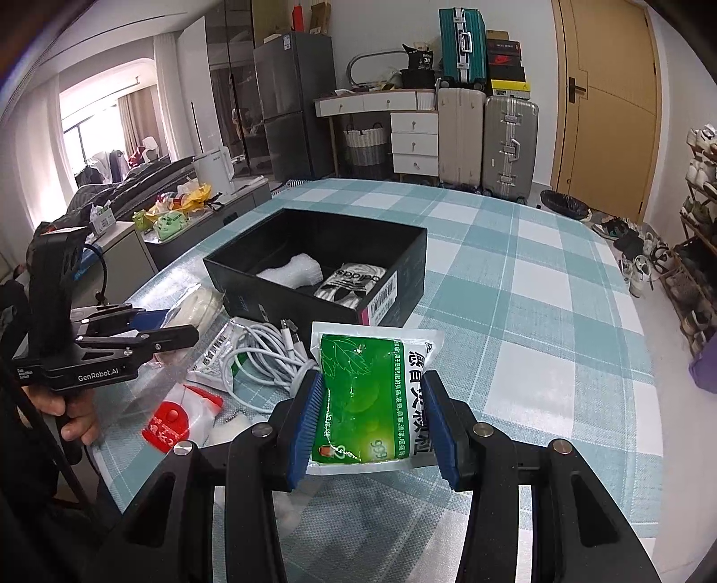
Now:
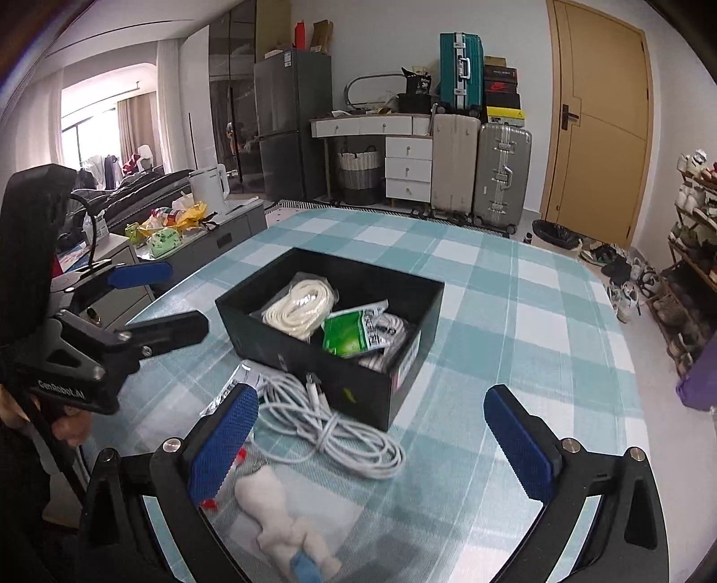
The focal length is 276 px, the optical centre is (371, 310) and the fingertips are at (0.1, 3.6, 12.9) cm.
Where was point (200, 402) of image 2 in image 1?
[191, 360]
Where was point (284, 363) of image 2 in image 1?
[265, 313]
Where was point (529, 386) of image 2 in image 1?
[525, 339]
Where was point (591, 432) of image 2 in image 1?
[595, 392]
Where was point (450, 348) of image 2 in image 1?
[440, 300]
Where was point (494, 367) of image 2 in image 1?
[486, 318]
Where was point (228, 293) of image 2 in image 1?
[216, 251]
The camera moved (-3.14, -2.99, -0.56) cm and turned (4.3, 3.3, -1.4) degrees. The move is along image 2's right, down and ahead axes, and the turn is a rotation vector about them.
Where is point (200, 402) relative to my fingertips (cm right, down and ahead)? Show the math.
Match in image 1: (191, 360)
Lens distortion: too large to triangulate
Depth ≈ 23.6 cm
Right of the camera ≈ -17.8 cm
Down from the camera ≈ 9.7 cm
From the fingertips = (right, down, depth) - fingertips = (-17.8, 9.7, 23.6) - (0.1, 3.6, 12.9) = (-17.9, 6.1, 10.7) cm
If I closed now, would that point be between the fingertips? no
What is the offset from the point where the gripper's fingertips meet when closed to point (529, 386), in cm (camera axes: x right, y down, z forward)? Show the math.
Match in image 1: (525, 339)
Lens distortion: too large to triangulate
Depth ≈ 25.0 cm
Right of the camera ≈ 16.7 cm
Down from the camera ≈ 8.0 cm
From the fingertips = (right, down, depth) - fingertips = (16.7, 8.0, 25.0) - (0.1, 3.6, 12.9) = (16.6, 4.4, 12.1) cm
If I closed now, would that point be between the fingertips? no
